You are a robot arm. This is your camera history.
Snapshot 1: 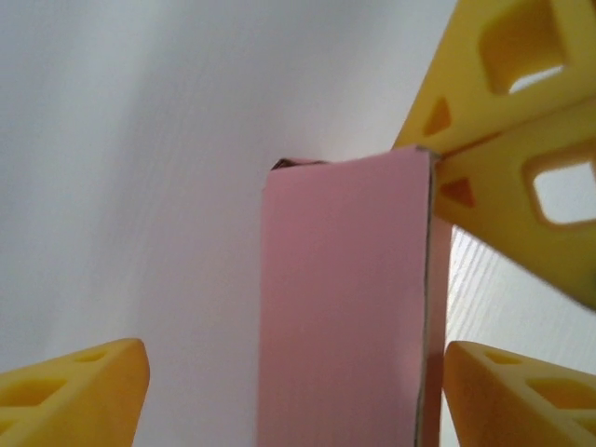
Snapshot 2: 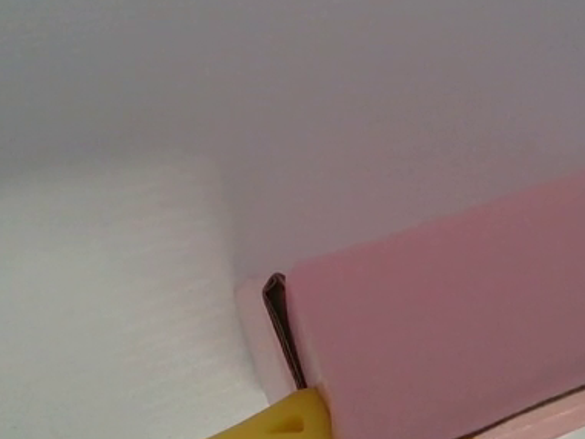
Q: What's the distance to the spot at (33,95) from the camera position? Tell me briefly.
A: 17.5cm.
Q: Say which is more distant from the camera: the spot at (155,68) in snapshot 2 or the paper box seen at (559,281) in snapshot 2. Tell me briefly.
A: The spot at (155,68) in snapshot 2 is further away.
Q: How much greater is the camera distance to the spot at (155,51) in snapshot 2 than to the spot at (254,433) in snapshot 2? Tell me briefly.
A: 10.2cm more distance.
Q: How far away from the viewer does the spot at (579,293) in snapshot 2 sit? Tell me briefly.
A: The spot at (579,293) in snapshot 2 sits about 9.9cm away.
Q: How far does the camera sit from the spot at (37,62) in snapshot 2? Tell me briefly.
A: Maybe 17.5cm.
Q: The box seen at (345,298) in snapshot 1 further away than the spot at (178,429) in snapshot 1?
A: Nope
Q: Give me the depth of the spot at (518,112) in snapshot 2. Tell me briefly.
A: Approximately 20.7cm.
